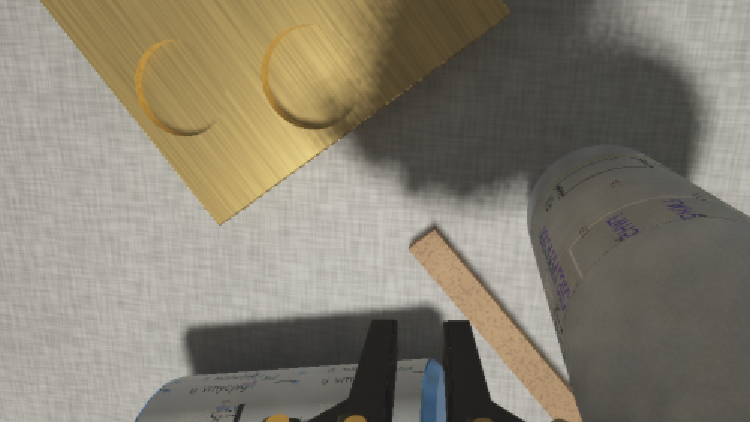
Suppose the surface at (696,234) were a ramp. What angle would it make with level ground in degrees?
~90 degrees
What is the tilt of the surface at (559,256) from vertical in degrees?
~0 degrees
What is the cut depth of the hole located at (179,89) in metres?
~0.004 m
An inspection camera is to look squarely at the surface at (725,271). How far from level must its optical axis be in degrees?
~30 degrees
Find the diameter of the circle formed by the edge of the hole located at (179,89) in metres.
~0.038 m
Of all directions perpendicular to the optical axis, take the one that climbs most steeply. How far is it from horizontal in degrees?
~22 degrees
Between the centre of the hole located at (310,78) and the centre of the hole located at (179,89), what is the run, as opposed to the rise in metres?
~0.054 m
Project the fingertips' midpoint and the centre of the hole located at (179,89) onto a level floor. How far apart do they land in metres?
~0.120 m
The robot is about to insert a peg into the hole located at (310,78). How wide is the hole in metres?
~0.039 m
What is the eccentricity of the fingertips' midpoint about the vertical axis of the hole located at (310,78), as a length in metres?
~0.084 m
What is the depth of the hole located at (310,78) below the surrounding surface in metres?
~0.006 m
